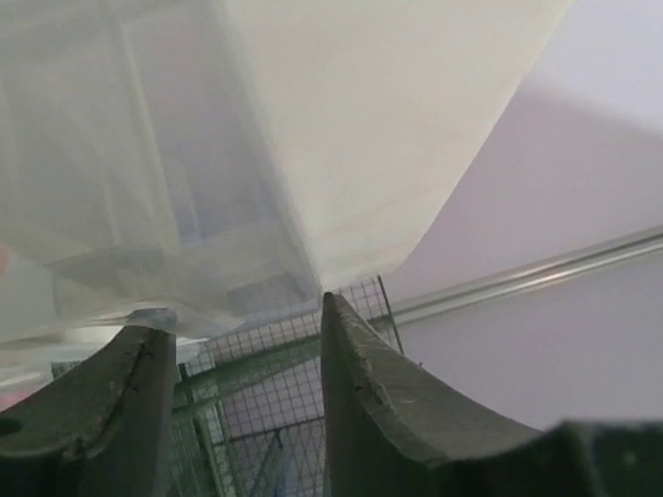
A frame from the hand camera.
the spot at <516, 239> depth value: 35.0 inches
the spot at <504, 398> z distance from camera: 35.2 inches
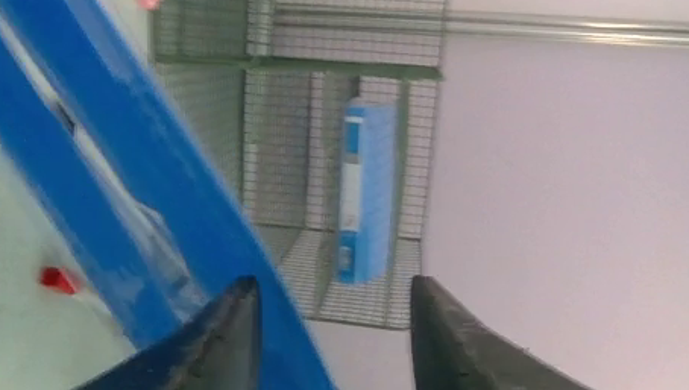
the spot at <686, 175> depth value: 37.8 inches
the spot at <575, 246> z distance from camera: 37.1 inches
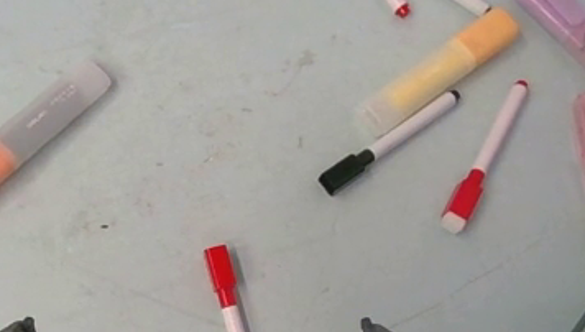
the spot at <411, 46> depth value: 18.5 inches
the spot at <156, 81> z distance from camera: 16.9 inches
